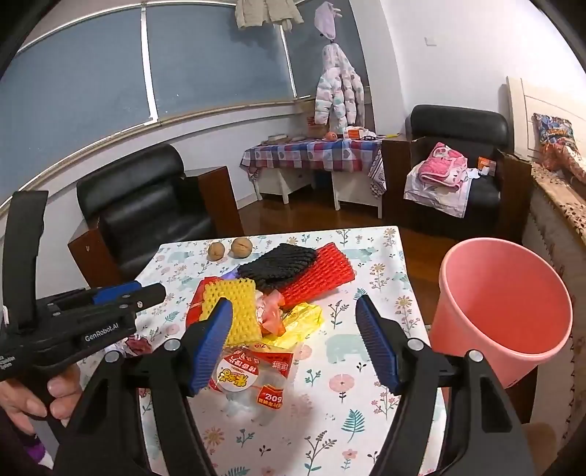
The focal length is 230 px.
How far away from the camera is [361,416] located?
14.7 centimetres

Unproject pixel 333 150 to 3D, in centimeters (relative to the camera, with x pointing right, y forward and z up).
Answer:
(26.9, 142.2, 61.2)

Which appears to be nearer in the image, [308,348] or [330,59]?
[308,348]

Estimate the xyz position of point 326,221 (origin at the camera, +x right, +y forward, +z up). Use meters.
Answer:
(0.234, 1.623, 0.146)

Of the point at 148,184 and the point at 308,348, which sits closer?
the point at 308,348

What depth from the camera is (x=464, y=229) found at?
1.011 metres

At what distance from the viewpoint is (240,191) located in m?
2.130

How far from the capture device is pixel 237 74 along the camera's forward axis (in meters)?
1.668

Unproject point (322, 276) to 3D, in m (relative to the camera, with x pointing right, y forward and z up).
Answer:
(0.035, 0.269, -0.042)

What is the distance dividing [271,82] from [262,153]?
0.919 m

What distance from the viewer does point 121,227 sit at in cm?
110.1

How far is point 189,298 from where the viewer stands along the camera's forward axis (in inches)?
12.97

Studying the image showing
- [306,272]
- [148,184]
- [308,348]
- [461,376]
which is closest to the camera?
[461,376]

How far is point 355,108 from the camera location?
1.506m

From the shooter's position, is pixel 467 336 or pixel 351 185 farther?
pixel 351 185

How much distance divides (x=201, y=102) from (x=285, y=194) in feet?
3.715

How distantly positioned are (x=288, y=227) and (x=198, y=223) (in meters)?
0.714

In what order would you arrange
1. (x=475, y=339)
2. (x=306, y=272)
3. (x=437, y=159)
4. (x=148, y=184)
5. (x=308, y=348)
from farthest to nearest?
(x=148, y=184)
(x=437, y=159)
(x=306, y=272)
(x=308, y=348)
(x=475, y=339)

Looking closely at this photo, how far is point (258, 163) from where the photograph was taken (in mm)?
1958

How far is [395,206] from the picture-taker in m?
1.305

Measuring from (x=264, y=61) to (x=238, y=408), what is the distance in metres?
2.653

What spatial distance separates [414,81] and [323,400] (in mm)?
2105

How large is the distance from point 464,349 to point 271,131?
2.423 metres
